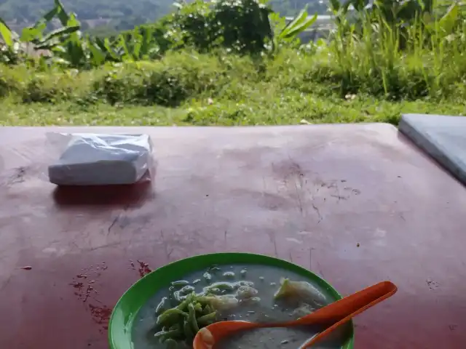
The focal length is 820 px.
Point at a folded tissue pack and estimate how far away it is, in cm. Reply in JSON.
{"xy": [103, 160], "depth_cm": 120.7}
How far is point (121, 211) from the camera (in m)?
1.143
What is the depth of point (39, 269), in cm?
101.4
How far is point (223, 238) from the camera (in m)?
1.078
